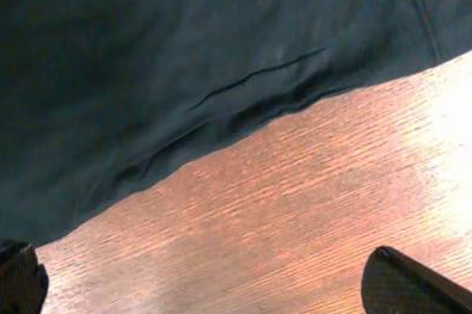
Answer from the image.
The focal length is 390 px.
If you want to line up with the black cloth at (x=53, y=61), is it a left or a right move? left
Vertically, in the tool's frame, how far is it from the tool tip's line to the black cloth? Roughly is fine. Spell it out. up by two centimetres
How far forward of the tool tip is the black cloth, along the tool axis? Roughly is fine. Spell it out. fifteen centimetres
